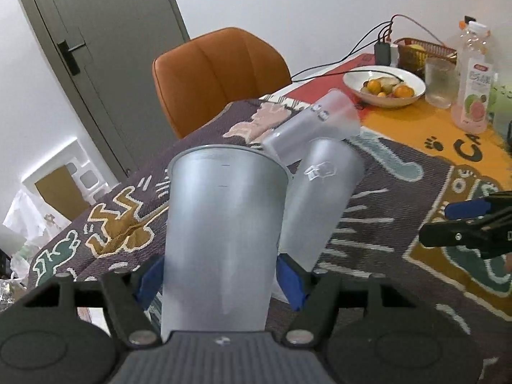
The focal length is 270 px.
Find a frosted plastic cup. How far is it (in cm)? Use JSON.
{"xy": [224, 228], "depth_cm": 12.4}
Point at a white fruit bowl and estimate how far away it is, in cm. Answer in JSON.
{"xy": [384, 86], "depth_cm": 49.2}
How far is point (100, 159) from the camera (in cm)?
159.0
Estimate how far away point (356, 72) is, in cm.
54.4
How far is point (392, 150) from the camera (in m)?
0.342
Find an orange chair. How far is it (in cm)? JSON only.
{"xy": [217, 74], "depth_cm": 81.5}
